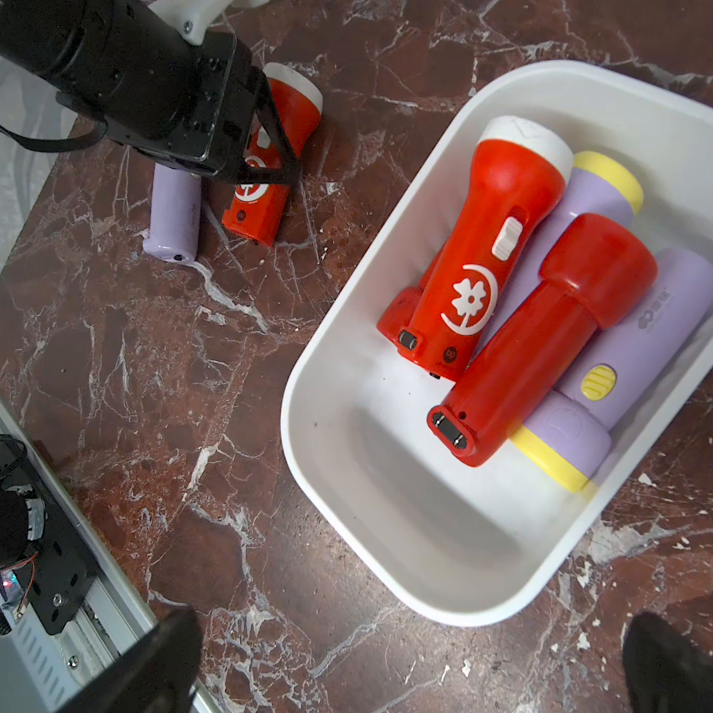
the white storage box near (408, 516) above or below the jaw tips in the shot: above
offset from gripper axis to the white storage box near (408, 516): 2 mm left and 99 mm down
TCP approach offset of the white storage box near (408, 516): 142 mm
